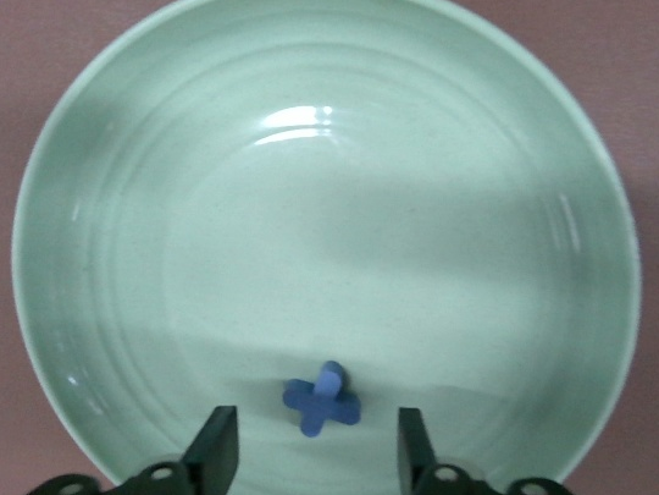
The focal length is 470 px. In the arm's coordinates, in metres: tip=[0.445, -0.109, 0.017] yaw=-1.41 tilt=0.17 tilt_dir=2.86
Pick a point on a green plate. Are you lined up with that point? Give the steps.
Green plate: at (134, 215)
Where the gripper would land: (320, 429)
Error right in the picture: about -0.065 m
Error up in the picture: about 0.079 m
Picture right, in the arm's axes = (cos(yaw), sin(yaw)) = (cos(-1.41), sin(-1.41)) = (0.160, -0.987)
Picture up, in the arm's axes = (-sin(yaw), cos(yaw)) = (0.987, 0.160)
Move = error right * picture right + error up * picture up = -0.065 * (0.160, -0.987) + 0.079 * (0.987, 0.160) = (0.068, 0.077) m
New position = tip + move = (0.445, -0.109) + (0.068, 0.077) = (0.513, -0.032) m
Distance to move = sqrt(0.068^2 + 0.077^2) = 0.103 m
Lined up (within 0.02 m)? 0.103 >= 0.02, so no
